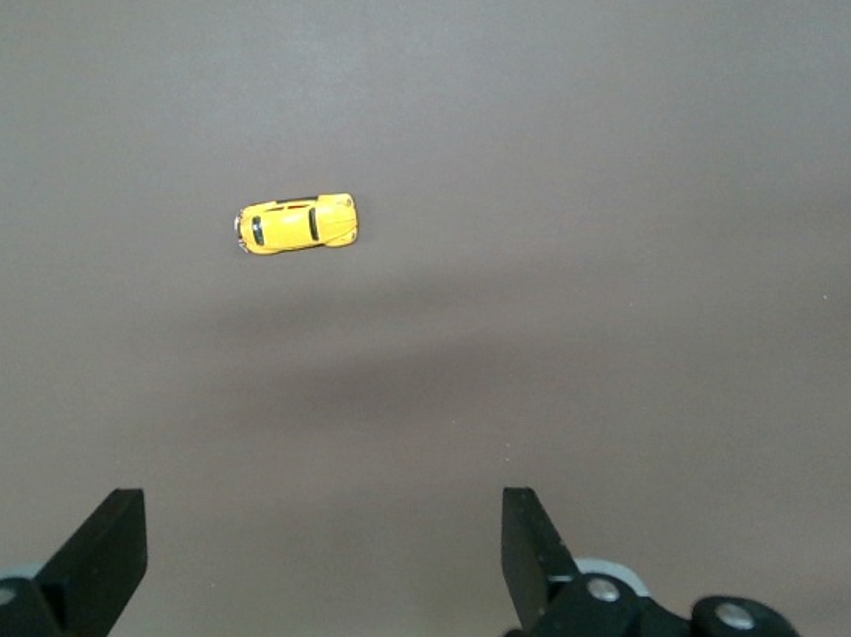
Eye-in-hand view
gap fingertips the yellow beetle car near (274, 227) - 39cm
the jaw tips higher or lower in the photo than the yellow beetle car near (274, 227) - lower
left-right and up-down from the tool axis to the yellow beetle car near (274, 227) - left by 7cm and up by 7cm
